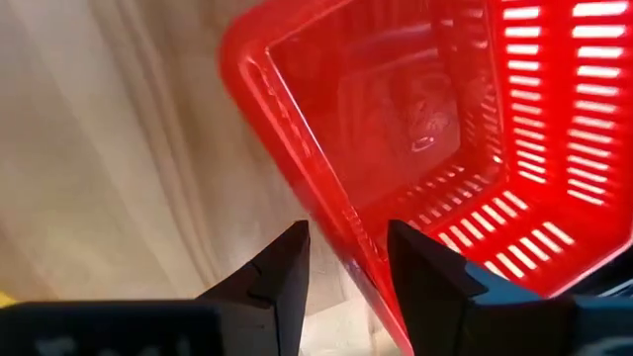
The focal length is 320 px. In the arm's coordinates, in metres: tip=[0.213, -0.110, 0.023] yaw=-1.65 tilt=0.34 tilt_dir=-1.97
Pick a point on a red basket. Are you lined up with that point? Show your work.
Red basket: at (435, 148)
Where the gripper would land: (318, 183)
Error right in the image ≈ 0.059 m
Error up in the image ≈ 0.010 m
Image right, in the arm's axes = (cos(yaw), sin(yaw)) = (cos(-1.65), sin(-1.65)) = (-0.079, -0.997)
Image up, in the arm's axes = (-sin(yaw), cos(yaw)) = (0.997, -0.079)
Move = error right * image right + error up * image up = 0.059 * (-0.079, -0.997) + 0.010 * (0.997, -0.079) = (0.005, -0.060) m
New position = tip + move = (0.213, -0.110) + (0.005, -0.060) = (0.218, -0.170) m
Distance to move = sqrt(0.005^2 + (-0.060)^2) = 0.060 m
Lined up (within 0.02 m)? 0.060 >= 0.02, so no
